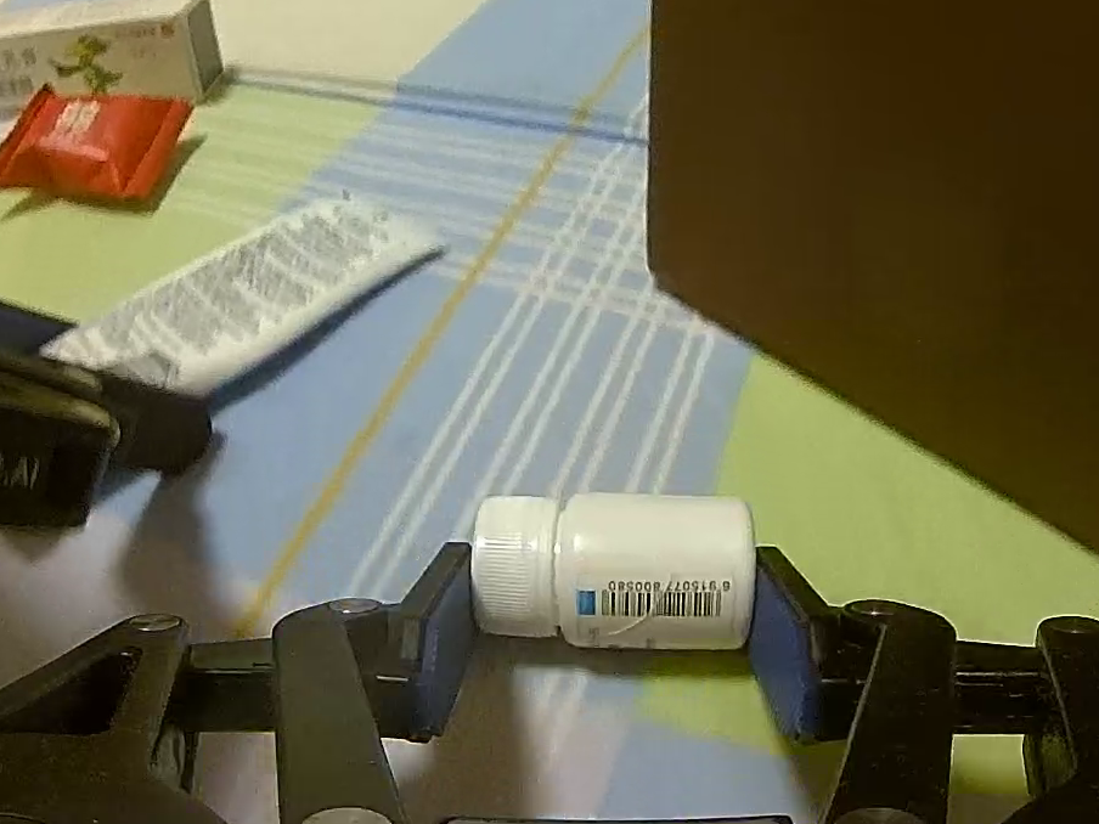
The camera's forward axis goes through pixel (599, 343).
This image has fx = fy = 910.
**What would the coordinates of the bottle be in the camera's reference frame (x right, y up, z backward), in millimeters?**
(5, -32, -130)

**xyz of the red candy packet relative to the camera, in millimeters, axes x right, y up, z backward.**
(-161, 65, -258)

